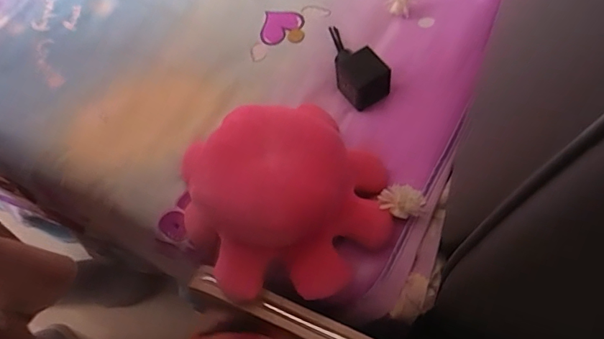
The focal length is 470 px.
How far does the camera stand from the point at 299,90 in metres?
0.538

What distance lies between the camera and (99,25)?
0.584m

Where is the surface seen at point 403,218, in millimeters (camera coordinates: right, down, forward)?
(92, 44, 420)

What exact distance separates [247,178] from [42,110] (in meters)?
0.305

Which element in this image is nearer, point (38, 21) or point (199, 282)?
point (199, 282)

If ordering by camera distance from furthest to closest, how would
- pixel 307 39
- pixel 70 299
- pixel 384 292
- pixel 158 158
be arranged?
pixel 70 299 > pixel 307 39 > pixel 158 158 > pixel 384 292

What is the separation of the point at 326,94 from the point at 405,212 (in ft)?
0.603

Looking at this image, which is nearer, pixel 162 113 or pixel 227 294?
pixel 227 294

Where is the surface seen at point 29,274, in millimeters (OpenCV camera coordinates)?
(-249, 96, 425)

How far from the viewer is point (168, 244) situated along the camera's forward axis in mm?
495

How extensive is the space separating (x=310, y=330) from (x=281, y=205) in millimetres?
128

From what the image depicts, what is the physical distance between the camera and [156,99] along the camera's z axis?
516 millimetres

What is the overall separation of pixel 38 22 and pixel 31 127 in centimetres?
16.6

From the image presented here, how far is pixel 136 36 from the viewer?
0.571 meters

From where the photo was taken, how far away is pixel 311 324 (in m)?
0.419

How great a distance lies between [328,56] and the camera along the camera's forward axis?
1.795ft

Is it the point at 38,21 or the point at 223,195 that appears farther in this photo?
the point at 38,21

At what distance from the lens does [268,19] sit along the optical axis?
58.5 cm

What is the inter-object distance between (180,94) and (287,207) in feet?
0.753

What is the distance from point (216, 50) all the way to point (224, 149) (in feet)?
0.769

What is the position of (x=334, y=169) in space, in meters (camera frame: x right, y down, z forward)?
(0.027, 0.000, 0.385)

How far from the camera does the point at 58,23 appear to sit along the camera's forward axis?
1.933ft

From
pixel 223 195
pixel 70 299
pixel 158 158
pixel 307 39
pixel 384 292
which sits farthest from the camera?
pixel 70 299
